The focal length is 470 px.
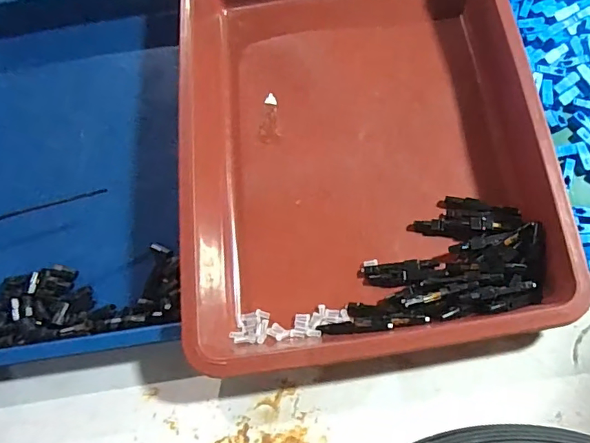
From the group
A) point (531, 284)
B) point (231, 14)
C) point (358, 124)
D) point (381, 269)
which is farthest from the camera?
point (231, 14)

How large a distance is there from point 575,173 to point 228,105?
29.7 centimetres

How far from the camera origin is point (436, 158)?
370 mm

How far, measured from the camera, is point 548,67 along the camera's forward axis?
1.188 ft

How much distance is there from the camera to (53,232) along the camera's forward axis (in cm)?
42.6

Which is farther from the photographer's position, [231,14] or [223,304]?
[231,14]

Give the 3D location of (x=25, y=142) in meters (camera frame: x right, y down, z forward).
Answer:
(-0.229, -0.070, 0.452)

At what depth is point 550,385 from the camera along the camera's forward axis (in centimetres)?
29.2

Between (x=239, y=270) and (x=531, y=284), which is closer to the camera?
(x=531, y=284)

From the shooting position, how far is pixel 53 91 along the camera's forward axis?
18.29 inches

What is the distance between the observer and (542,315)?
0.940 ft

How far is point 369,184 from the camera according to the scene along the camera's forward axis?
0.380 m

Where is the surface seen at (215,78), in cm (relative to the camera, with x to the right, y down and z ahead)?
(-6.6, -12.6, 41.9)

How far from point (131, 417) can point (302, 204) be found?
0.612 feet

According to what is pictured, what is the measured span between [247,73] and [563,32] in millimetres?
282

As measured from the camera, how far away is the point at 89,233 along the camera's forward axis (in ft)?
1.382

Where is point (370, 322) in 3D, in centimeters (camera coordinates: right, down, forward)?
(5.5, 7.1, 33.2)

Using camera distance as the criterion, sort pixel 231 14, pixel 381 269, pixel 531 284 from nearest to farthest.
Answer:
pixel 531 284, pixel 381 269, pixel 231 14

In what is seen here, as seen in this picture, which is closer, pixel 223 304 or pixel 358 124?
pixel 223 304

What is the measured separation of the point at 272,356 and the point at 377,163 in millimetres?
172

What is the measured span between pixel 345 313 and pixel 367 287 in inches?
1.00

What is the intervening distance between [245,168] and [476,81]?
212mm

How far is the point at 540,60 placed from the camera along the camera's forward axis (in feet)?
1.209
